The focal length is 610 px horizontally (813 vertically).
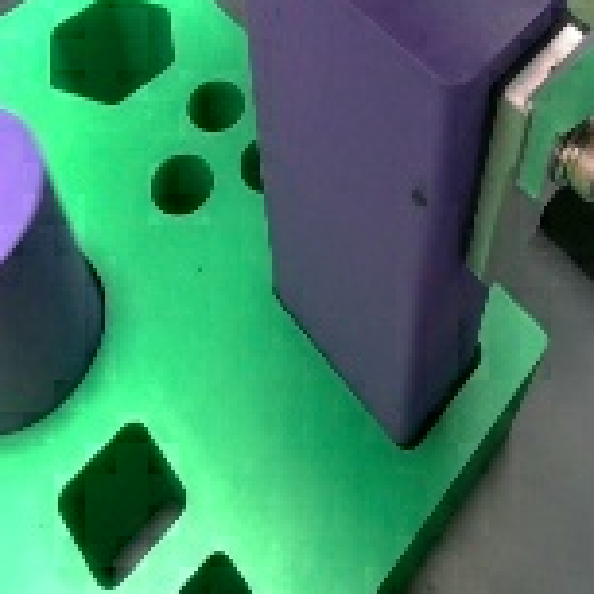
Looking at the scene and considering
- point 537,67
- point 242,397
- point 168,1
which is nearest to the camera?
point 537,67

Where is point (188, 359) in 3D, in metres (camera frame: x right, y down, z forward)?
(-0.032, 0.014, 0.189)

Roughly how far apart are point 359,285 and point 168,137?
10.7cm

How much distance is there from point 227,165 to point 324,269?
72mm

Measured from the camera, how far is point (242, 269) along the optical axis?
20.2 centimetres

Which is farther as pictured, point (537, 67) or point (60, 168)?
point (60, 168)

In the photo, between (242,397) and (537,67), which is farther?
(242,397)

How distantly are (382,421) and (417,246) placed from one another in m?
0.060

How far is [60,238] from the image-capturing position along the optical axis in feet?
0.548

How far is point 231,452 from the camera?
0.176m

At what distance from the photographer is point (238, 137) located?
22.7cm

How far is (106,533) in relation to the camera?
0.668ft

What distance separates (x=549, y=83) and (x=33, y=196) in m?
0.120

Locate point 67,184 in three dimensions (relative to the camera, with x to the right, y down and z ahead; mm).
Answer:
(-80, -30, 220)

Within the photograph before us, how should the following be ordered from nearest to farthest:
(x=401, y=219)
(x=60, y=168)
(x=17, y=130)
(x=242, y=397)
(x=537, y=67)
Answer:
(x=537, y=67) < (x=401, y=219) < (x=17, y=130) < (x=242, y=397) < (x=60, y=168)

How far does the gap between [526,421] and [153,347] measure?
139 mm

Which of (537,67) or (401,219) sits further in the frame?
(401,219)

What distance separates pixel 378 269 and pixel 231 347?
0.064 m

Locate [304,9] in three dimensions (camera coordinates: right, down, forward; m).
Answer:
(0.002, -0.043, 0.120)

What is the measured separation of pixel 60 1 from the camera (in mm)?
263

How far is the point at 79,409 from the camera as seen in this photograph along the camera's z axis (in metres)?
0.183

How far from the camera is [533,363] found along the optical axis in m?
0.184

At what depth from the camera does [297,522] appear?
167 mm
